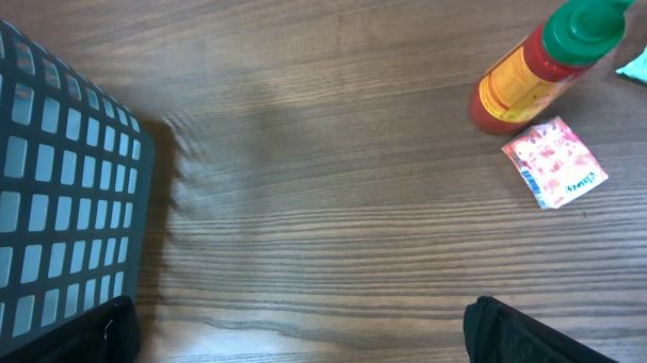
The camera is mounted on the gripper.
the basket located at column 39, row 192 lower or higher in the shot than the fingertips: higher
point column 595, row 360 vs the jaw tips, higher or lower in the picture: lower
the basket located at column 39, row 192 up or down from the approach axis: down
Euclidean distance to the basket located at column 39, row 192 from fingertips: 25 cm
